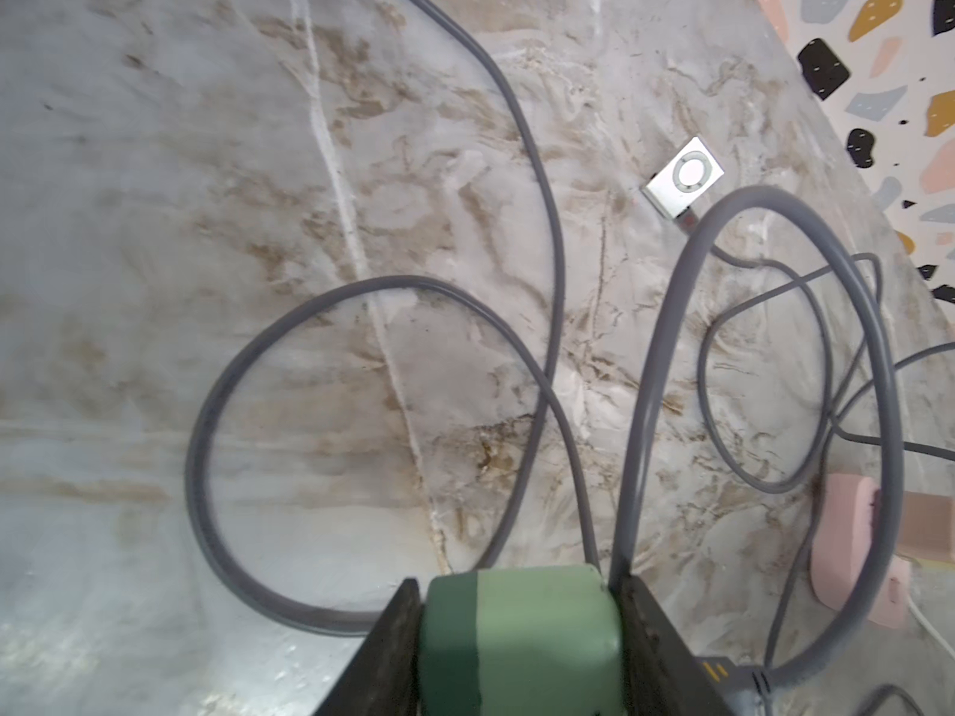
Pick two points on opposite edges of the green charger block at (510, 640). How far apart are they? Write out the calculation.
Real size ~ 3.7 cm
Edge pixels: (420, 640), (621, 640)
Apparent size = 621 - 420 = 201 px
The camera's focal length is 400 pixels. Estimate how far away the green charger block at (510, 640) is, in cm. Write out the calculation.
Distance from the camera = focal length * real size / apparent size = 400 * 3.7 / 201 = 7.4 cm
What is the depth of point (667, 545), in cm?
23.8
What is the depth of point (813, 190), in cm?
38.5
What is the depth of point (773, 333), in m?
0.322
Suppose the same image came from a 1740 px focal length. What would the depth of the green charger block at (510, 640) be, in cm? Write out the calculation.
Distance from the camera = focal length * real size / apparent size = 1740 * 3.7 / 201 = 32.0 cm
